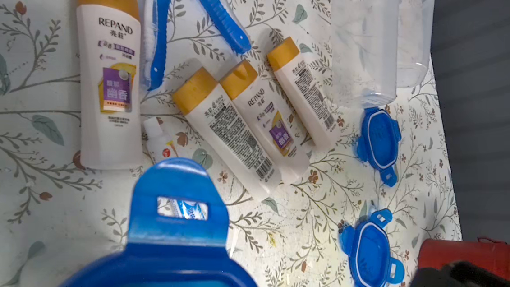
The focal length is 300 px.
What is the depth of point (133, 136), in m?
0.207
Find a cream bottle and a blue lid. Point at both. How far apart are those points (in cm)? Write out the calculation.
Cream bottle: pixel (293, 72), depth ≈ 31.2 cm
Blue lid: pixel (365, 245), depth ≈ 39.2 cm
Gap in the image plane ≈ 21.5 cm
Depth gap = 39.2 − 31.2 = 8.0 cm
Total distance = √(gap in the image plane² + depth gap²) = √(21.5² + 8.0²) = 22.9 cm
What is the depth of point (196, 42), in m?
0.271
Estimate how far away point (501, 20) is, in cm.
55.3
